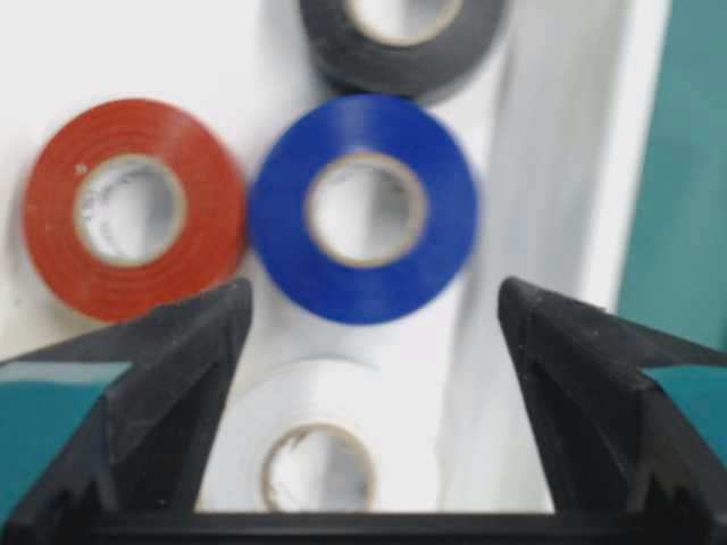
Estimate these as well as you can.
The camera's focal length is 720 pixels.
The spot at pixel (509,310) sits 15.6 cm from the camera.
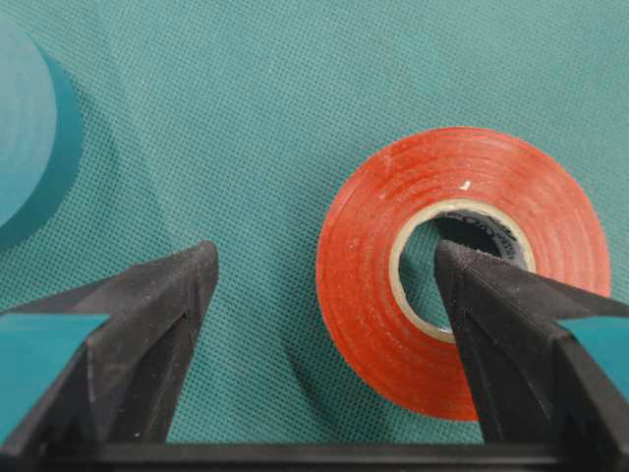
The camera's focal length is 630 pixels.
The spot at pixel (576,176) sits 18.2 cm from the camera.
